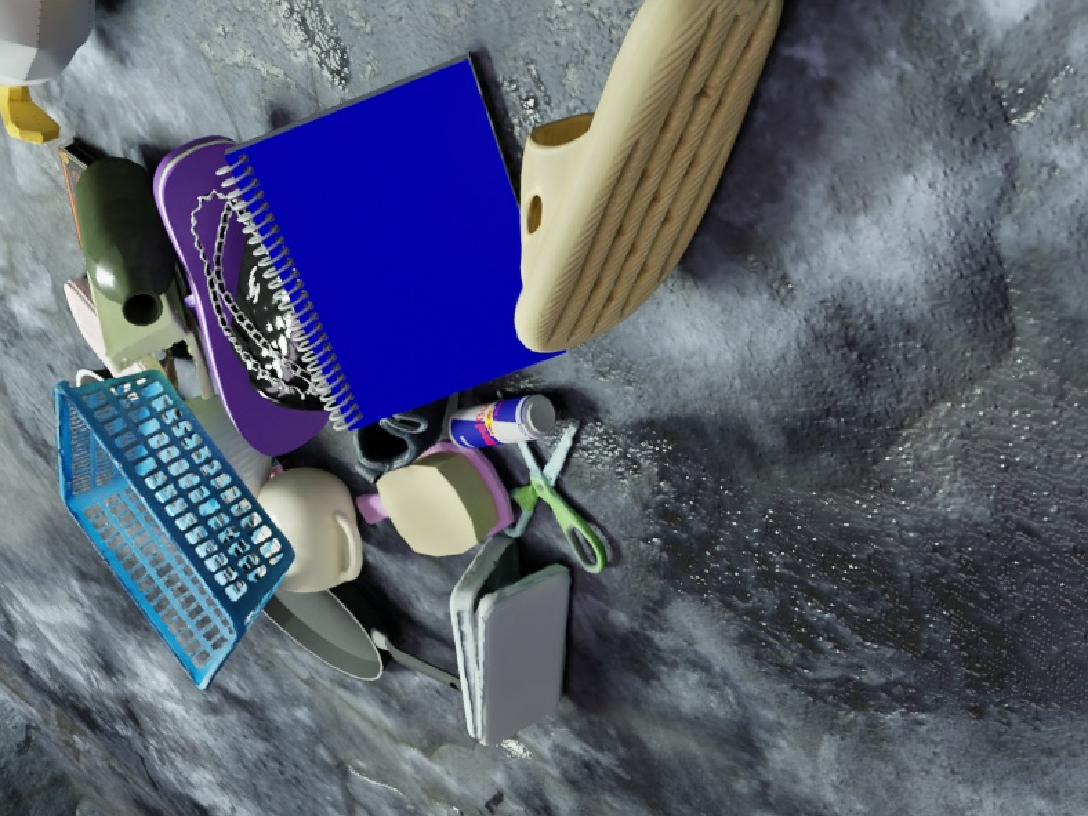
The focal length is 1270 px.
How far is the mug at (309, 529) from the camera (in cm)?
120.3
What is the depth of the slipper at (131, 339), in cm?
125.4
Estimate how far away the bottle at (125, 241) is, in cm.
103.3
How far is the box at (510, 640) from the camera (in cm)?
111.5
